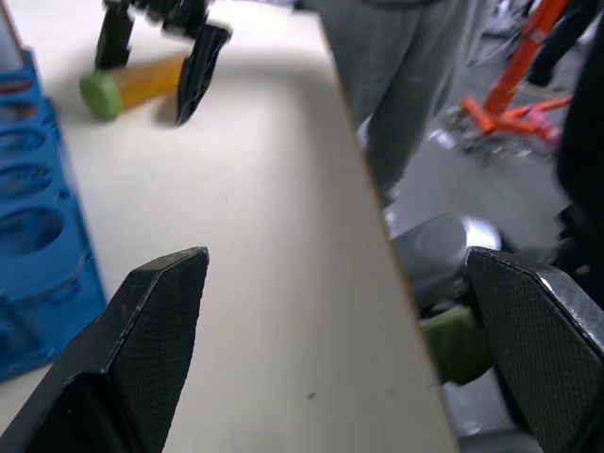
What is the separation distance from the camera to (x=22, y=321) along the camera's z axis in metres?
0.138

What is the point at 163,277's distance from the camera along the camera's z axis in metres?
0.074

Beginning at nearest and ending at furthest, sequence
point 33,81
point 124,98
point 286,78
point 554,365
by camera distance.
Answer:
point 554,365, point 33,81, point 124,98, point 286,78

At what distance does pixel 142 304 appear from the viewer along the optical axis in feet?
0.217

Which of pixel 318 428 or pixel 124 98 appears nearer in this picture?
pixel 318 428

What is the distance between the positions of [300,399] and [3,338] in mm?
116

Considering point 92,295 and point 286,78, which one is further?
point 286,78

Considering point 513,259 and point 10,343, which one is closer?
point 513,259

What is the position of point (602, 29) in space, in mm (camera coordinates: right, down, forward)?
(183, -121, 223)

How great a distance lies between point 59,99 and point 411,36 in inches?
23.68

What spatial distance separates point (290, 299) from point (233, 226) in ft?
0.200

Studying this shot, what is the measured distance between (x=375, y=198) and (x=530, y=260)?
18.1 cm

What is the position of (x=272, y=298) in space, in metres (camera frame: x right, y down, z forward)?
(-0.015, 0.036, 0.189)

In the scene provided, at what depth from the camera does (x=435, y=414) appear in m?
0.157

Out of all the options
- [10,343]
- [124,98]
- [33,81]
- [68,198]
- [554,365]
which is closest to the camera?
[554,365]

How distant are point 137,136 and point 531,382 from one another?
0.928ft

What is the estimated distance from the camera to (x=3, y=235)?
0.153 m

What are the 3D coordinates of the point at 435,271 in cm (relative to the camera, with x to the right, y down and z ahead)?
(14.3, 4.7, 39.9)

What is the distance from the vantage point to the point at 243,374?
15.8 centimetres

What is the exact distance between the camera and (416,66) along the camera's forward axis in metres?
0.728

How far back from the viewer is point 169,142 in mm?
275

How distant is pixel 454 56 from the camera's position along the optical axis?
0.723 meters

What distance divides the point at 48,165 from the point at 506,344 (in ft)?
0.668
